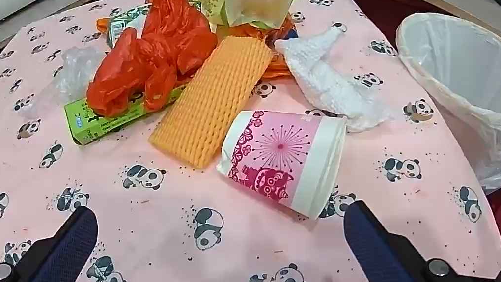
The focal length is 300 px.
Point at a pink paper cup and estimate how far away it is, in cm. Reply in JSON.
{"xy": [281, 162], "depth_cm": 20.1}
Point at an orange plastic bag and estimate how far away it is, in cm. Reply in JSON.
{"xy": [153, 59], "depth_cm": 27.6}
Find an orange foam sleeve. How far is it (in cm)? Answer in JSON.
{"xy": [212, 103], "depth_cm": 26.2}
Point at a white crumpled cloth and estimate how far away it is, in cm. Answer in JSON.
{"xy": [330, 78], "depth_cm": 26.1}
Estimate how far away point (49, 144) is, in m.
0.29
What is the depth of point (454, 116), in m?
0.25
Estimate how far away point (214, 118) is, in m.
0.26
